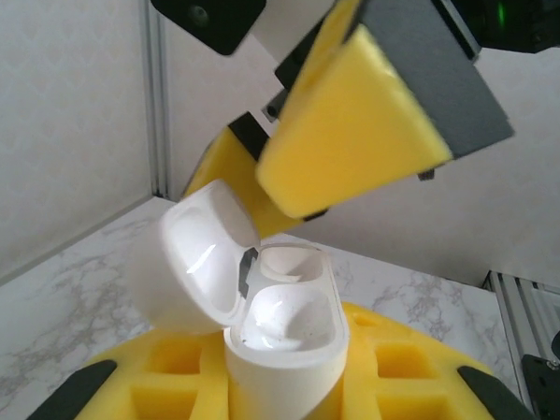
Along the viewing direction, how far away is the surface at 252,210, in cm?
16.1
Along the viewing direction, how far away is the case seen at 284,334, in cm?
6.6
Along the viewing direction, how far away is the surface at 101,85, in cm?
65.2
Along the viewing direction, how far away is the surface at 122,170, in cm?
76.3
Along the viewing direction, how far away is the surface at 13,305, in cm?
49.6
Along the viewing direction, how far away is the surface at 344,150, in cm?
7.8
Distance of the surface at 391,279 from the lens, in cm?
63.8
